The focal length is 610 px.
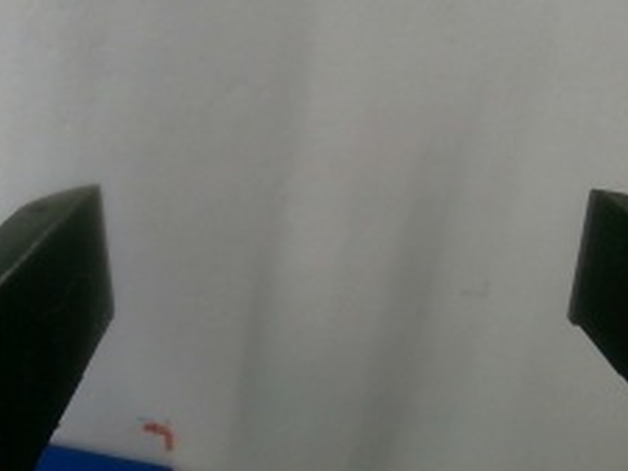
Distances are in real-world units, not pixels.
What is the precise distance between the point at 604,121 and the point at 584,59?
0.016m

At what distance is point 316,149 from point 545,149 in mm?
59

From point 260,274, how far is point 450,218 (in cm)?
5.4

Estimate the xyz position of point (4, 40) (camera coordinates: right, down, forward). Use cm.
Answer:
(-8.5, -5.4, 15.9)

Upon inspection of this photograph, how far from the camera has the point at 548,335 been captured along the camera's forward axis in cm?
17.1

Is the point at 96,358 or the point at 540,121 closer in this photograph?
the point at 540,121

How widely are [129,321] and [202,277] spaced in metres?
0.026

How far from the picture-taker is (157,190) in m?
0.167

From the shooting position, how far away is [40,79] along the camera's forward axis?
16.1 cm

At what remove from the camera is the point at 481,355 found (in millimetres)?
173

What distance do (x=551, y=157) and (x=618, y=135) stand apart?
0.017 m

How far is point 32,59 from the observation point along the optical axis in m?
0.160

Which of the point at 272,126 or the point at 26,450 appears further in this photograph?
the point at 272,126

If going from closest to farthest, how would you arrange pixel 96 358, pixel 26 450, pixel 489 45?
pixel 26 450
pixel 489 45
pixel 96 358

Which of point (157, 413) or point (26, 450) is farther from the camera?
point (157, 413)

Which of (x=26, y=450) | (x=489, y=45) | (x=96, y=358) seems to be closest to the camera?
(x=26, y=450)

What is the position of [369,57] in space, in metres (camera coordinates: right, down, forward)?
(0.014, -0.046, 0.156)

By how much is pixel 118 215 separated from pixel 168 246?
1.7 centimetres

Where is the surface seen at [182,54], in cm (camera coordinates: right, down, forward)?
(-3.5, -4.8, 15.8)

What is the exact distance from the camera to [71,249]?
0.090m

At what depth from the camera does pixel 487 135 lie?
0.159 meters

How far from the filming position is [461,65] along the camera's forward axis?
0.155 metres

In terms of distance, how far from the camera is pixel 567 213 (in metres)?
0.163
